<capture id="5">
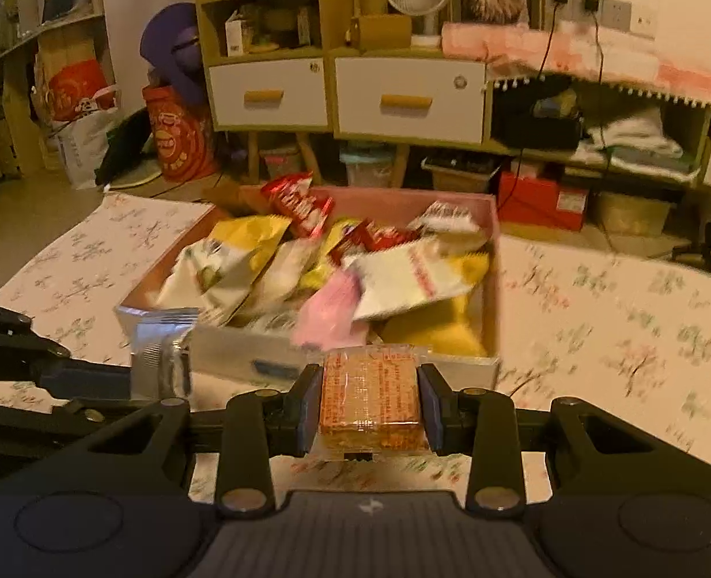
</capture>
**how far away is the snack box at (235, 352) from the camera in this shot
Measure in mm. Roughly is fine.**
around 248 millimeters

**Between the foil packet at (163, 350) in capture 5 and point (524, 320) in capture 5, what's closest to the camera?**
the foil packet at (163, 350) in capture 5

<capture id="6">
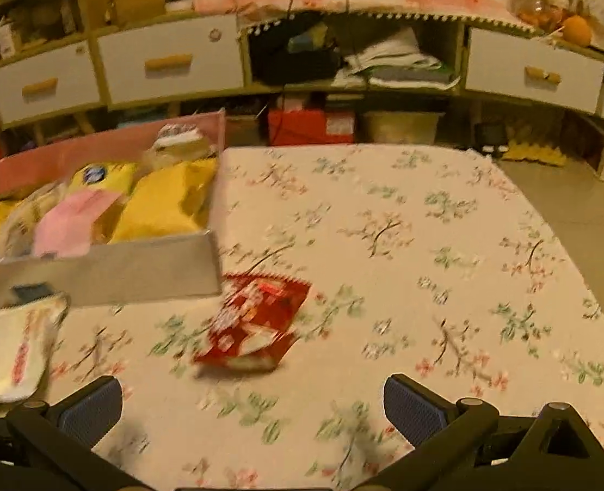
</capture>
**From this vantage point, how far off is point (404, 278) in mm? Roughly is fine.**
around 251 millimeters

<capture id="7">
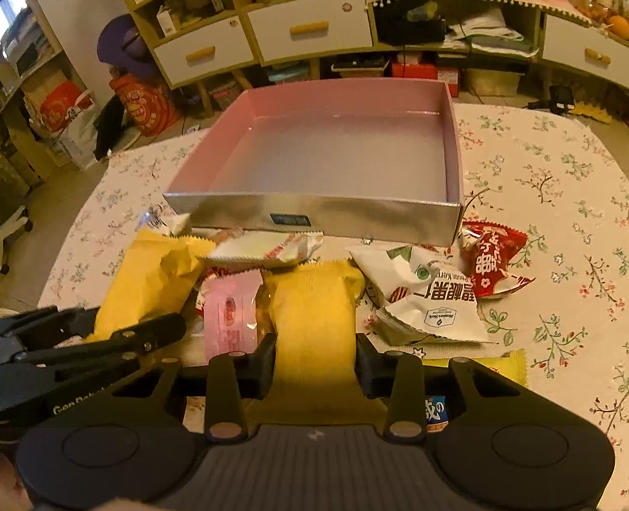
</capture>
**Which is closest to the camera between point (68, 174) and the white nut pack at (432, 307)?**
the white nut pack at (432, 307)

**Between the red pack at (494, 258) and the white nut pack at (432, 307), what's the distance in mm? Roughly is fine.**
around 57 millimeters

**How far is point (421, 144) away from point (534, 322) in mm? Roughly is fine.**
around 203 millimeters

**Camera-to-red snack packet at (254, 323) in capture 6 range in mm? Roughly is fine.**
around 188 millimeters

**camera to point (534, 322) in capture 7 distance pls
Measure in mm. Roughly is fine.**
around 166 millimeters

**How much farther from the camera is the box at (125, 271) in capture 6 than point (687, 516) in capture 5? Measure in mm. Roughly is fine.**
176 millimeters

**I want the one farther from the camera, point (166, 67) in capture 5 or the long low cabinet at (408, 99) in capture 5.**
point (166, 67) in capture 5

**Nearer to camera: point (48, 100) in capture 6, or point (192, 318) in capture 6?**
point (192, 318) in capture 6

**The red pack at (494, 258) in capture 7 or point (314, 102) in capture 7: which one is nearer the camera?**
the red pack at (494, 258) in capture 7

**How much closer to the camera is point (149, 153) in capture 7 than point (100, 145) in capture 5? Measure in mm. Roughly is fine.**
966 millimeters

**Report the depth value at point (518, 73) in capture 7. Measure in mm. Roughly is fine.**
around 722 millimeters

